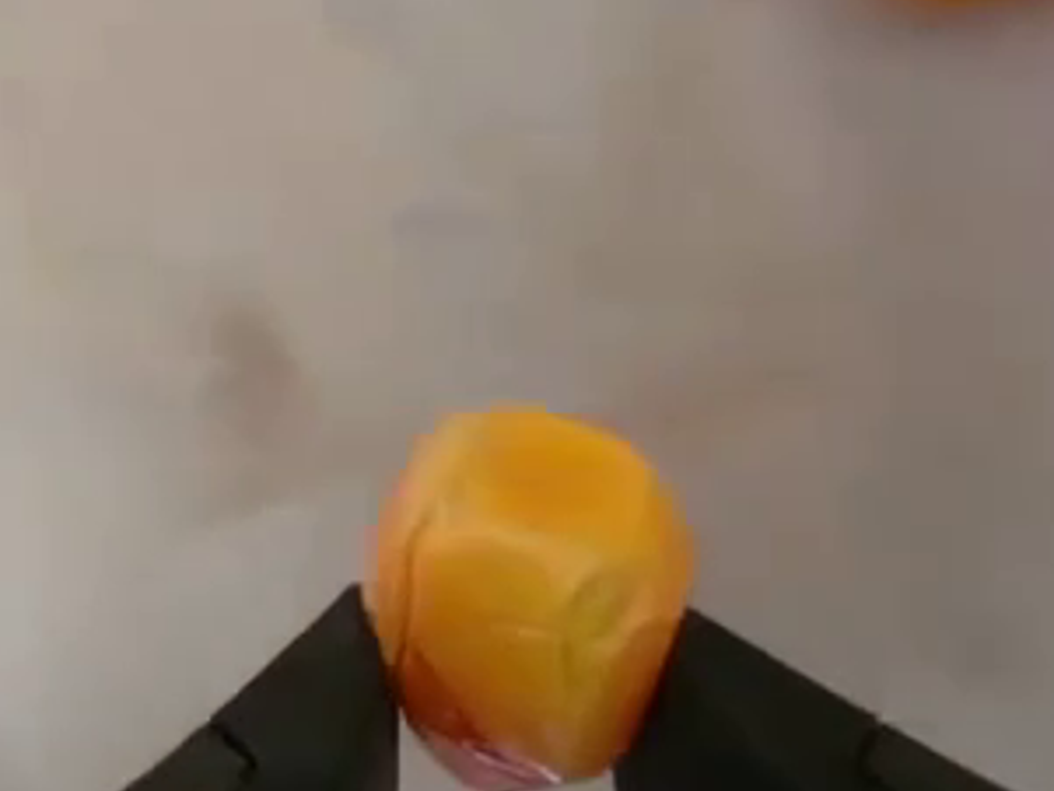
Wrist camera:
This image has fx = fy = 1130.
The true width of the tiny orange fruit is 25 millimetres.
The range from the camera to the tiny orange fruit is 84 millimetres.
